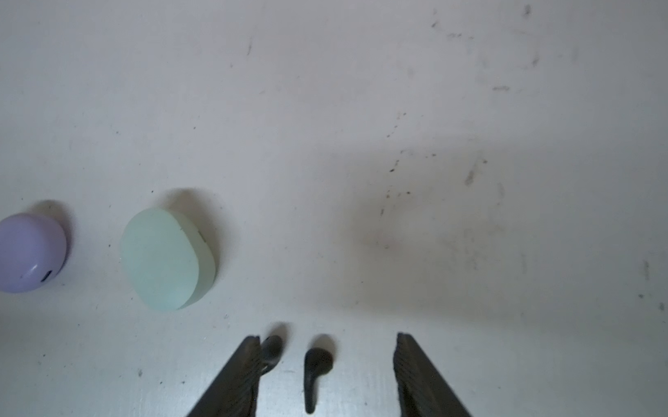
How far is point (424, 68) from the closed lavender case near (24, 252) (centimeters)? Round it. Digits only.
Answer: 28
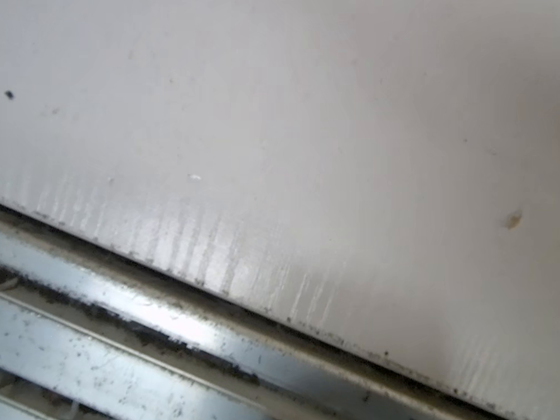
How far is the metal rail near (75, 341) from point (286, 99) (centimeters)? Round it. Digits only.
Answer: 9
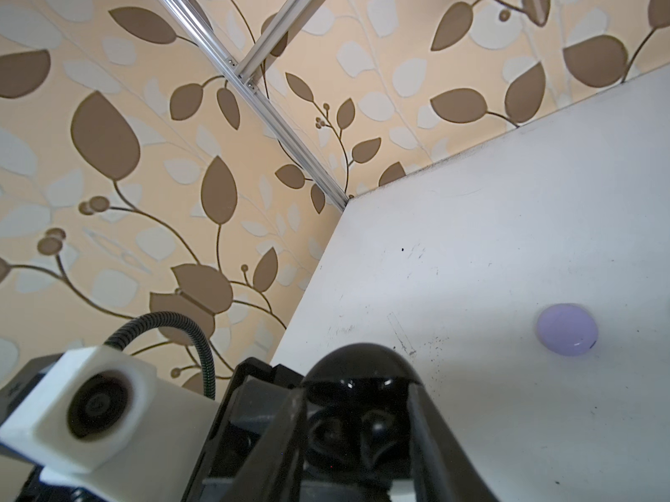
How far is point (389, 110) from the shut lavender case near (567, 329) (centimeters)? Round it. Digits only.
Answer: 54
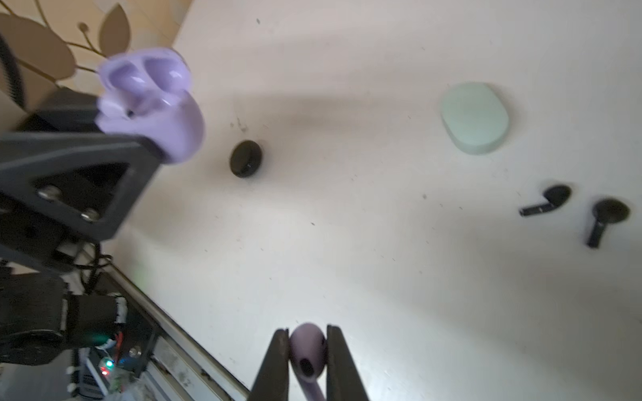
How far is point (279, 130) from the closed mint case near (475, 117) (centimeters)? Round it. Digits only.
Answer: 23
